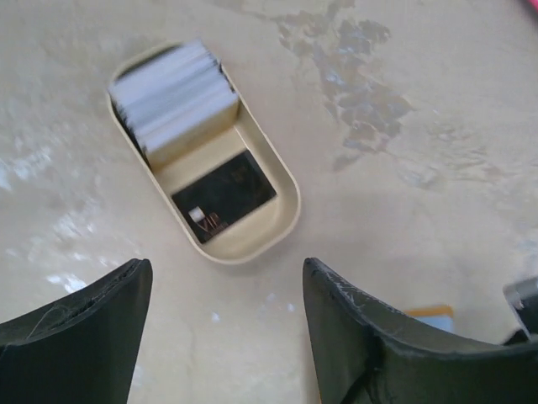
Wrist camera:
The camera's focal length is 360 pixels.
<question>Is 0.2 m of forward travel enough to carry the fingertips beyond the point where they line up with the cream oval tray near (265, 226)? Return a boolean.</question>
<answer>true</answer>
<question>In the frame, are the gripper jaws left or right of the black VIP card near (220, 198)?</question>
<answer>right</answer>
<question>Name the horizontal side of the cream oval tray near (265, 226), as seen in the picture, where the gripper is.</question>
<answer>left</answer>
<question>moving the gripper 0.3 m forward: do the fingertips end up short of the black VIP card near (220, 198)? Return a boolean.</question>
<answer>false</answer>
